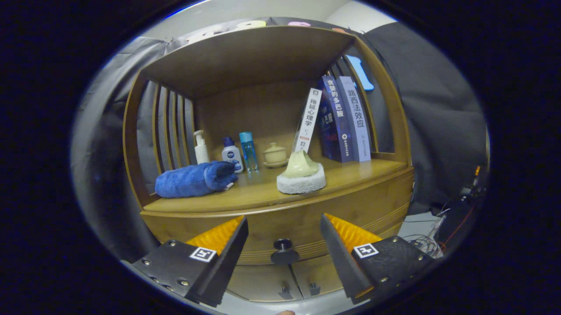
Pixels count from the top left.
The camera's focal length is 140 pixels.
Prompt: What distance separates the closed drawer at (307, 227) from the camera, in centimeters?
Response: 18.0 cm

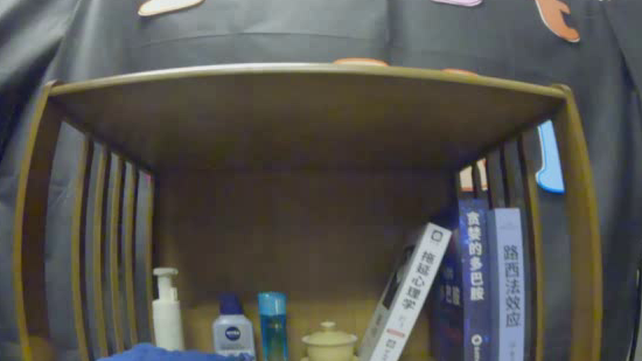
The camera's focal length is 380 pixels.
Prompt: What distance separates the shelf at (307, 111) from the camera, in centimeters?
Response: 43.0 cm

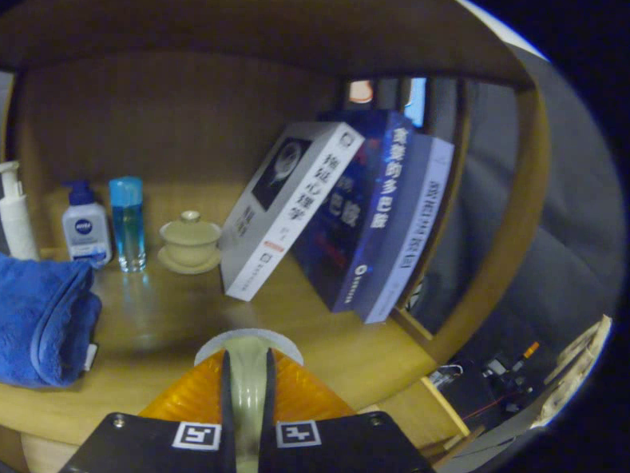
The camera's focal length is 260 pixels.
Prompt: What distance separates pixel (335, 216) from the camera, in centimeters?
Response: 31.8 cm

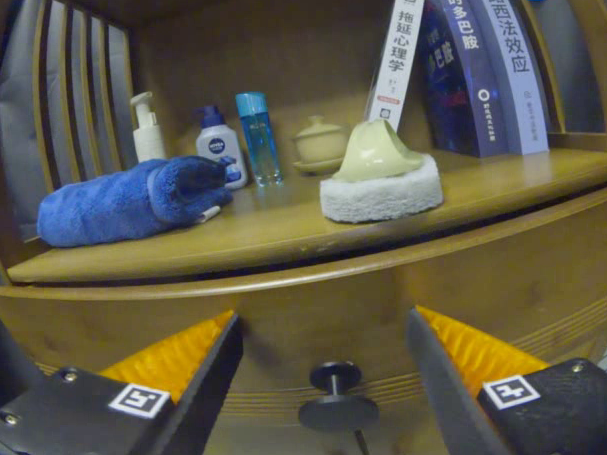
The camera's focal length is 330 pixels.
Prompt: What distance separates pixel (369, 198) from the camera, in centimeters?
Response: 17.8 cm

